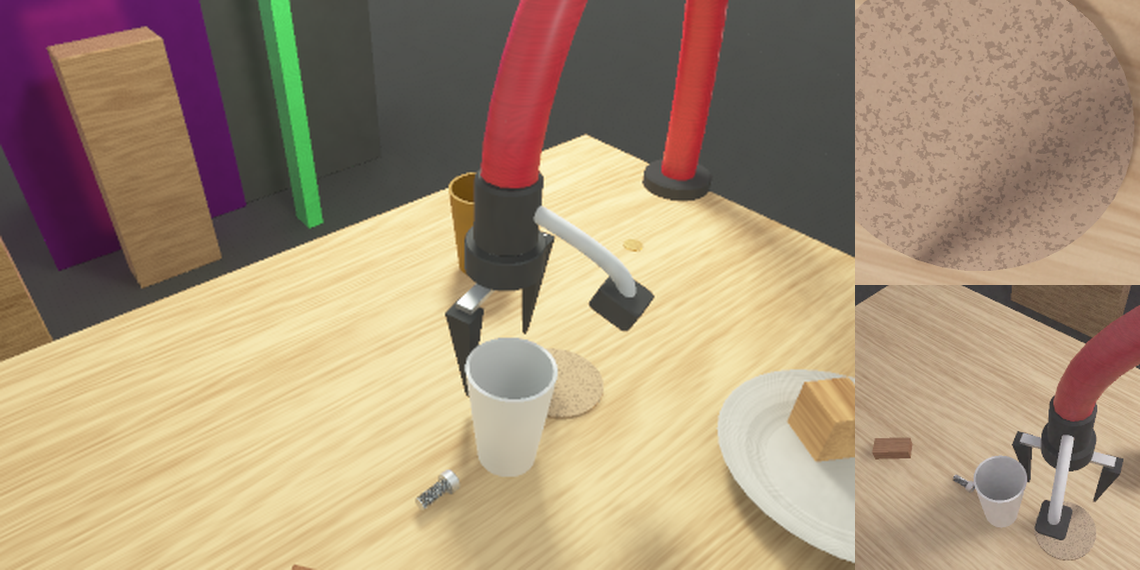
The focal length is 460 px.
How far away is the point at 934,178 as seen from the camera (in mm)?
137

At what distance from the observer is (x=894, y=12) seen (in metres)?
0.12

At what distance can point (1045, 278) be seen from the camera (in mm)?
153

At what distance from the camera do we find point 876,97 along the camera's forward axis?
0.13 meters

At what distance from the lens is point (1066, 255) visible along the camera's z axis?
149mm

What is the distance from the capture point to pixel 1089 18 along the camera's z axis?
0.394 feet

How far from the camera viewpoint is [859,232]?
5.91 inches
